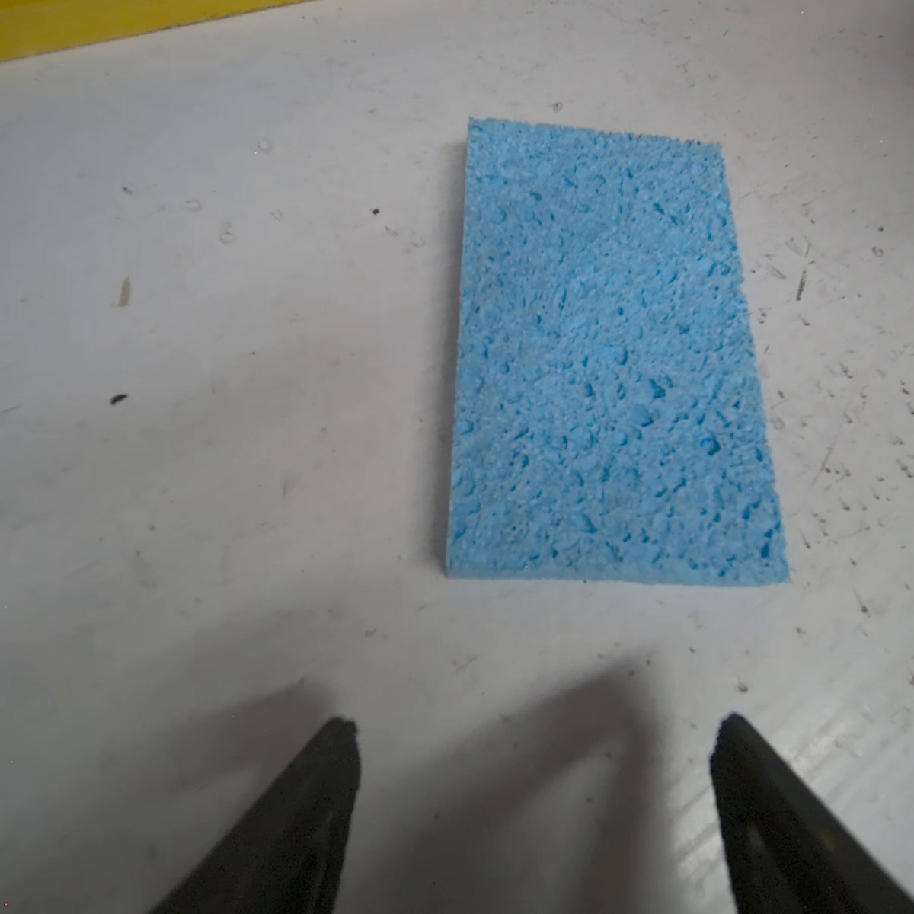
Does a 10 cm opening suffice to grasp the light-blue sponge near 614,468 across its width?
Yes.
Sanity check: how long is the light-blue sponge near 614,468 really?
11.8 cm.
Need depth of the light-blue sponge near 614,468 from the camera.
11.8 cm.
